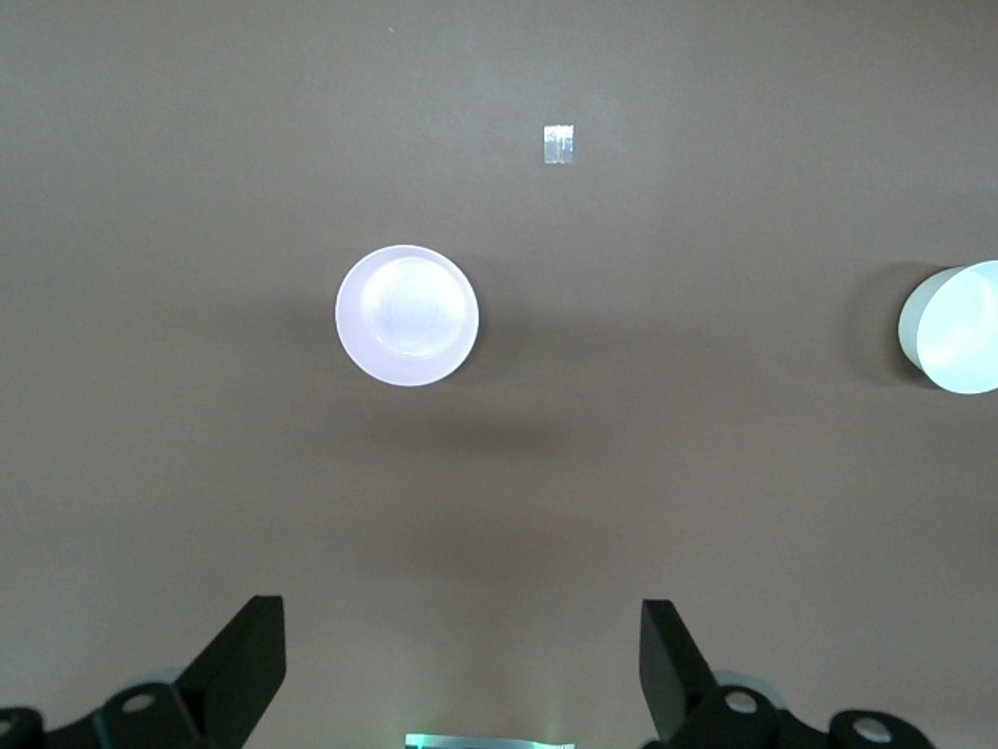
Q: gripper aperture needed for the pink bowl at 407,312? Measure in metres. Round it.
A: about 0.12 m
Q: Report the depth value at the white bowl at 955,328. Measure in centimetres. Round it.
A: about 56 cm
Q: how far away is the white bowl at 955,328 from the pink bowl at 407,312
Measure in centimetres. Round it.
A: about 51 cm
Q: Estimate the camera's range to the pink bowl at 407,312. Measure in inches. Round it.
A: about 22 in
